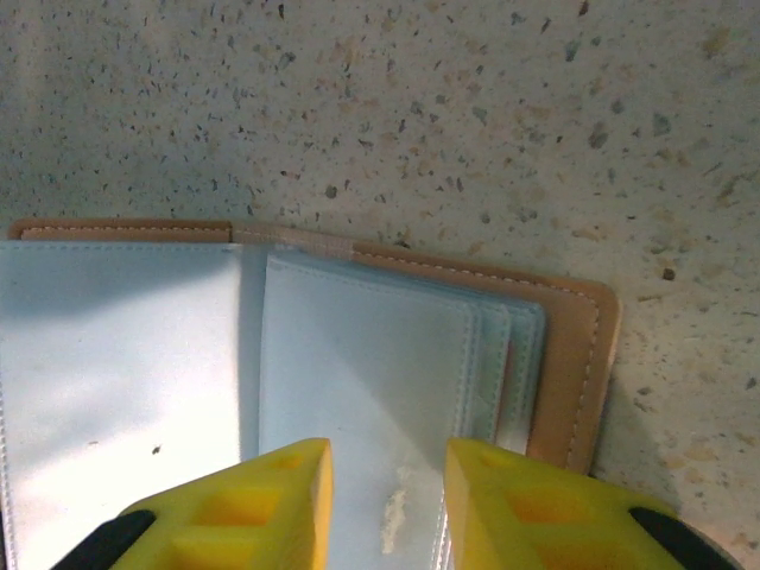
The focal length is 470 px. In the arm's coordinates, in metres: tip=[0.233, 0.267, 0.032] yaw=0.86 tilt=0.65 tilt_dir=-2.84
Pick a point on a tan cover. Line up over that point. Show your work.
Tan cover: at (576, 344)
Where the gripper would land: (416, 441)
Gap right in the picture ~ 0.030 m
Gap up in the picture ~ 0.023 m
Picture right, in the arm's axes = (cos(yaw), sin(yaw)) = (cos(0.86), sin(0.86)) = (0.652, 0.758)
Picture up, in the arm's axes = (-sin(yaw), cos(yaw)) = (-0.758, 0.652)
Move = gap right * picture right + gap up * picture up = 0.030 * (0.652, 0.758) + 0.023 * (-0.758, 0.652) = (0.002, 0.038) m
Target = tip + move = (0.233, 0.267) + (0.002, 0.038) = (0.235, 0.305) m
Length of the move = sqrt(0.002**2 + 0.038**2) = 0.038 m
Lined up already (within 0.02 m)? 0.038 >= 0.02, so no
